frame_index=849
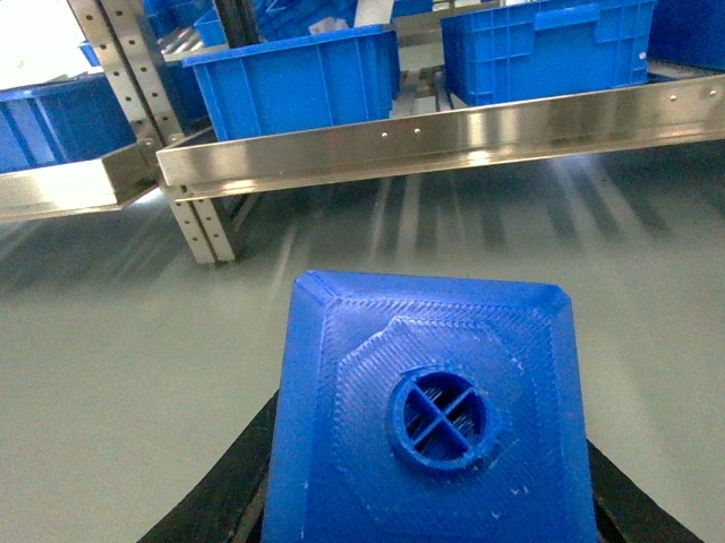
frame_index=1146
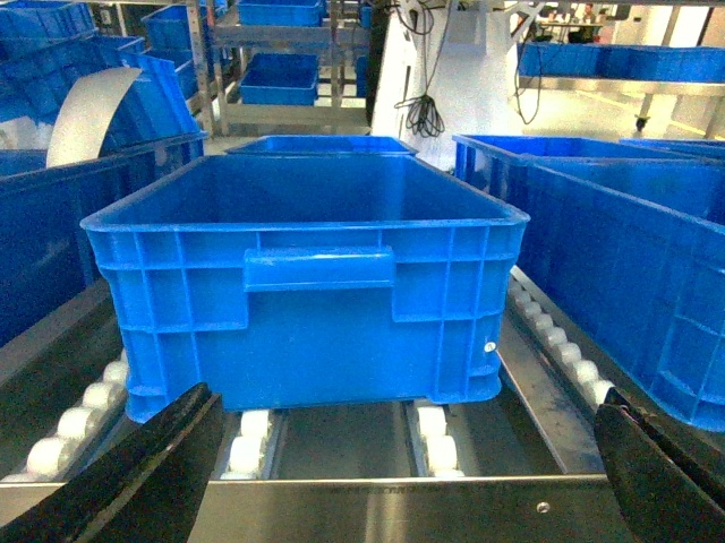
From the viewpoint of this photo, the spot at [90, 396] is 40 centimetres away.
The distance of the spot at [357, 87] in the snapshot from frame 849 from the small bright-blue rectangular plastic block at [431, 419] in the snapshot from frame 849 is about 82 centimetres.
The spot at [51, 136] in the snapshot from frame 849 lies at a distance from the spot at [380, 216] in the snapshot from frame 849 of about 78 centimetres.
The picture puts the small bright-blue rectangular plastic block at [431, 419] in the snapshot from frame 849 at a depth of 6 centimetres.
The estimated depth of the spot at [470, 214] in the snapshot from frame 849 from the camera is 122 centimetres.
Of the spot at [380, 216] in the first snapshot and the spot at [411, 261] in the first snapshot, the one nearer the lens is the spot at [411, 261] in the first snapshot.
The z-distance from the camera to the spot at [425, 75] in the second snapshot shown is 141 centimetres.
